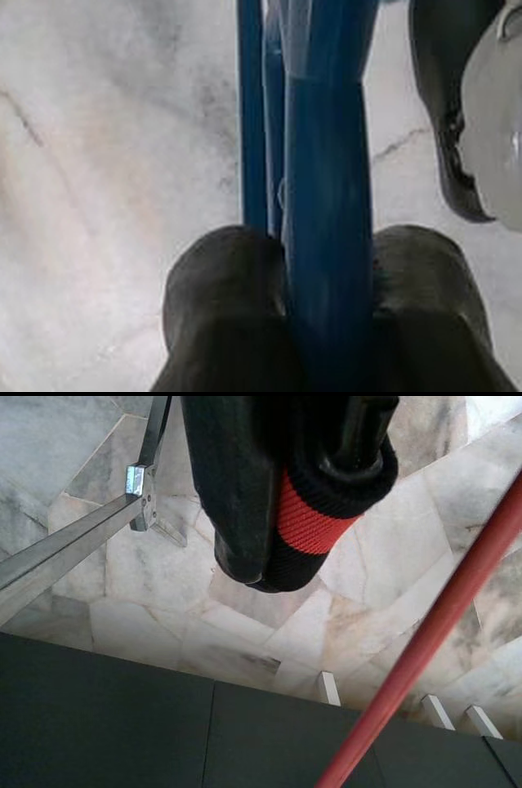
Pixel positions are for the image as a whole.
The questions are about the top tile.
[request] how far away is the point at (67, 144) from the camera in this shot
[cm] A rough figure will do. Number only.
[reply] 63
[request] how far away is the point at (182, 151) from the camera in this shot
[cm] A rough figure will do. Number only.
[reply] 62
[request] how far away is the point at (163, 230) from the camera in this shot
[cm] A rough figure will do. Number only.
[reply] 64
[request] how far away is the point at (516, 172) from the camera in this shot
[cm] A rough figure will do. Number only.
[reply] 33
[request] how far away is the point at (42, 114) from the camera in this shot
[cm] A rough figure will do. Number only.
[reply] 62
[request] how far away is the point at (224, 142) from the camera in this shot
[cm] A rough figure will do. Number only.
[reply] 61
